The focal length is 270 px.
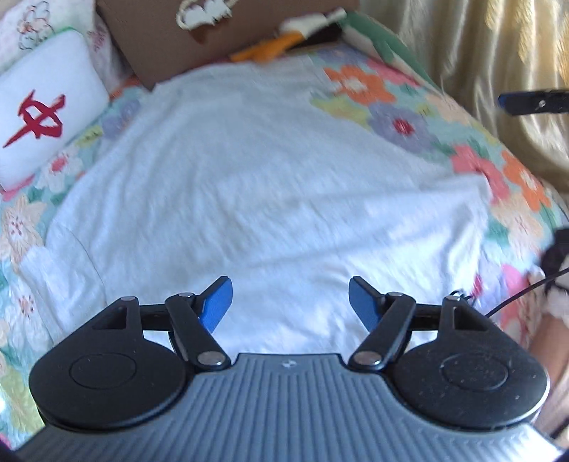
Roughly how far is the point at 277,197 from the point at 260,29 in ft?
1.431

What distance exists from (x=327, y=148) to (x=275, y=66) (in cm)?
27.4

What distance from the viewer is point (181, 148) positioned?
408mm

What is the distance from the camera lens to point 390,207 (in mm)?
375

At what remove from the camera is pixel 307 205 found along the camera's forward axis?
371mm

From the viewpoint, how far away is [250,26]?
0.481 meters

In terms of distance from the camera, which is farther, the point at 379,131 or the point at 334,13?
the point at 334,13

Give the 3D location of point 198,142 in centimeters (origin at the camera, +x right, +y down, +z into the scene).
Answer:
(-14.9, -13.1, 41.6)

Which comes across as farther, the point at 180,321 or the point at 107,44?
the point at 107,44

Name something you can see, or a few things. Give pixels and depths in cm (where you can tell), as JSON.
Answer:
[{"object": "flowered quilt", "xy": [402, 117], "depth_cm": 50.7}, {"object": "white T-shirt", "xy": [256, 185], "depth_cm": 38.2}, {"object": "curtain", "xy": [498, 46]}]

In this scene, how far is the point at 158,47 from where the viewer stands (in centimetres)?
41.8

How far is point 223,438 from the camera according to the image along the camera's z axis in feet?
0.116

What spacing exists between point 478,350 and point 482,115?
0.937 metres

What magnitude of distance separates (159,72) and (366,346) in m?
0.605

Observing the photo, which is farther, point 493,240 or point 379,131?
point 379,131

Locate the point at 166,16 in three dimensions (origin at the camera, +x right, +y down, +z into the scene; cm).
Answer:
(-24.4, -41.2, 37.7)

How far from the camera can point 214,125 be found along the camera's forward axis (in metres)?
0.438

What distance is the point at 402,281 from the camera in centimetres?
32.0
